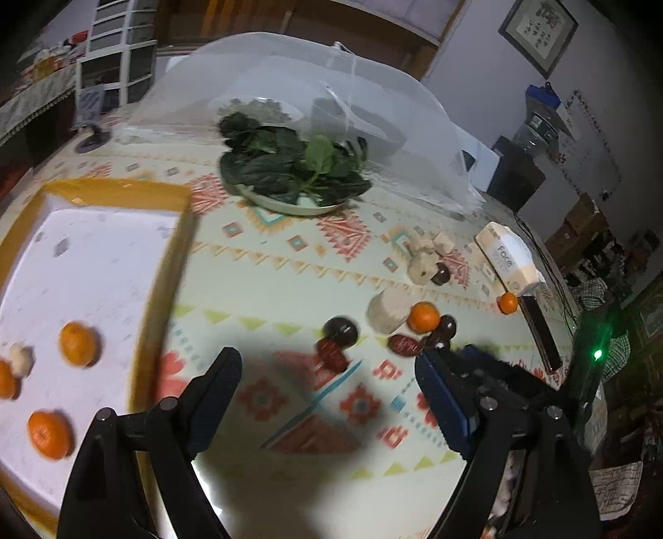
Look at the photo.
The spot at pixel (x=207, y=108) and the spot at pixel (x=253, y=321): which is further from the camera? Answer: As for the spot at pixel (x=207, y=108) and the spot at pixel (x=253, y=321), the farther away is the spot at pixel (x=207, y=108).
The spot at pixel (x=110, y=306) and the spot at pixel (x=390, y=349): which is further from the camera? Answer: As for the spot at pixel (x=110, y=306) and the spot at pixel (x=390, y=349), the farther away is the spot at pixel (x=390, y=349).
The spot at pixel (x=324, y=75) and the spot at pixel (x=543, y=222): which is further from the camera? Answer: As for the spot at pixel (x=324, y=75) and the spot at pixel (x=543, y=222), the farther away is the spot at pixel (x=543, y=222).
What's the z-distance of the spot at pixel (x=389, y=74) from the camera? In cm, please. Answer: The z-distance from the camera to the spot at pixel (x=389, y=74) is 36.1 cm.
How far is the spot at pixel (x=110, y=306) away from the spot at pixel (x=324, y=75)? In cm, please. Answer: A straight line from the spot at pixel (x=110, y=306) to the spot at pixel (x=324, y=75) would be 49.5 cm long.
